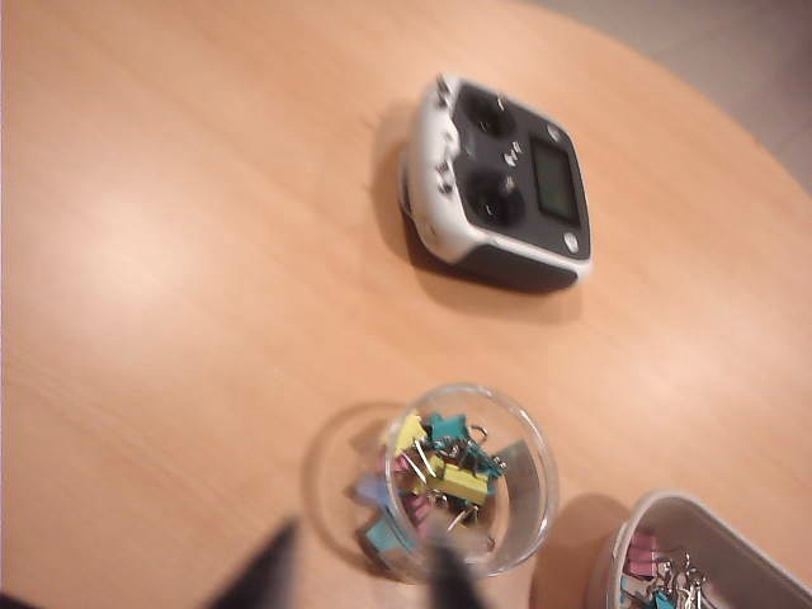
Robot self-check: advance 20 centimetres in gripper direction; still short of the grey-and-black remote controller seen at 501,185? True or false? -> true
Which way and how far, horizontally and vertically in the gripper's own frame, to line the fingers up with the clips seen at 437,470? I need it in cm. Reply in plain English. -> In the gripper frame, pointing the fingers straight at the clips seen at 437,470 calls for a shift of 2.0 centimetres to the right and 17.1 centimetres down.
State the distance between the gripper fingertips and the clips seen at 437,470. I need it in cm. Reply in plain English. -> The straight-line distance between the gripper tips and the clips seen at 437,470 is 25.4 centimetres.
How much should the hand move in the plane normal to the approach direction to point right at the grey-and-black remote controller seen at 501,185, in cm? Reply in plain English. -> The in-plane displacement from the gripper axis to the grey-and-black remote controller seen at 501,185 amounts to 7.0 centimetres to the right and 5.2 centimetres down.
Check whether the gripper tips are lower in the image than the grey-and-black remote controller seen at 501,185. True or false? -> True.
